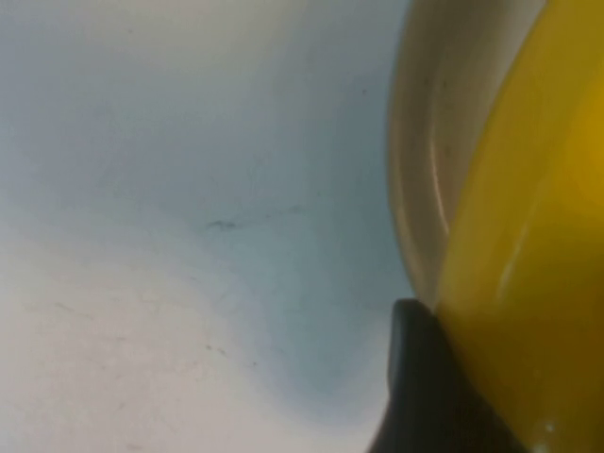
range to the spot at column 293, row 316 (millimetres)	171
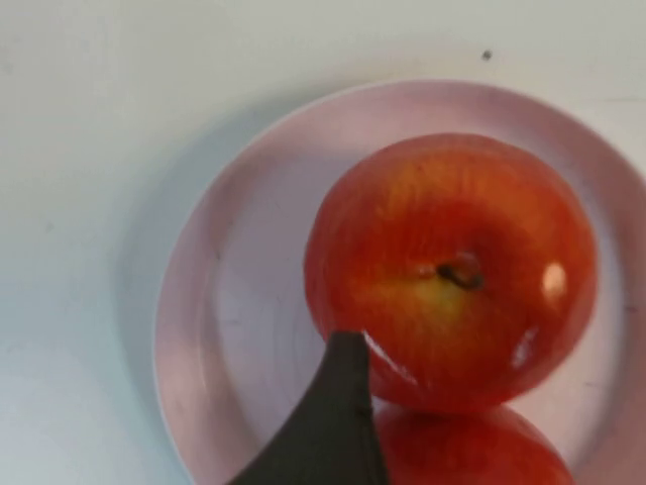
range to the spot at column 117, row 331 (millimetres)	245
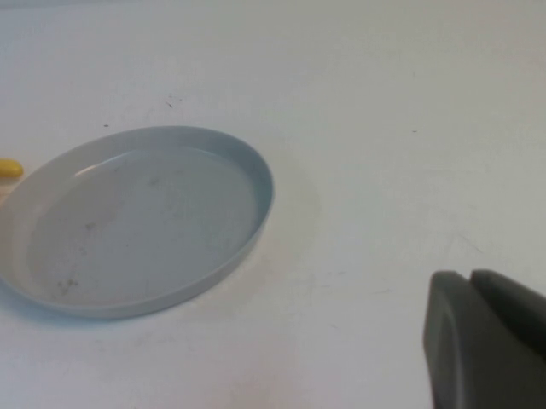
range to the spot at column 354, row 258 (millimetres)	323
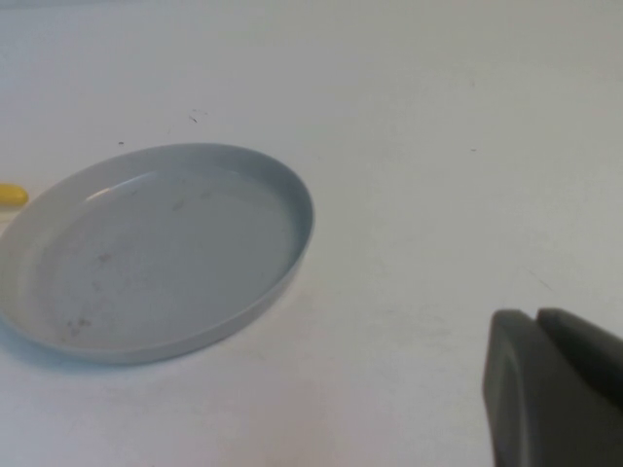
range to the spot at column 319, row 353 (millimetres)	297
